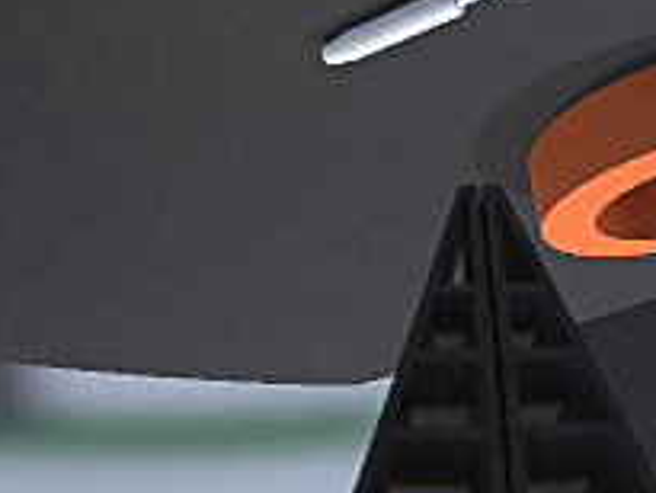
lens-to-pixel <88, 206> distance	25 cm
the plug at pixel <414, 17> depth (from camera)	15 cm
farther one between pixel <398, 299> and pixel <123, 228>	pixel <398, 299>
pixel <174, 283> depth value	34 cm
camera range to pixel <600, 62>	18 cm
